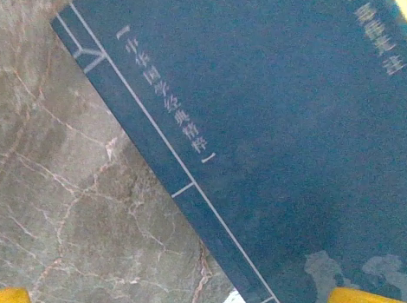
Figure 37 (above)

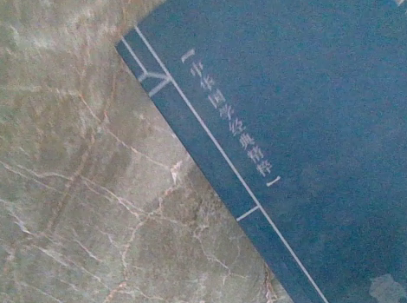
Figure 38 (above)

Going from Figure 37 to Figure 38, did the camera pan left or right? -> left
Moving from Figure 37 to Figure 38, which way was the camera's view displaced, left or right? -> left
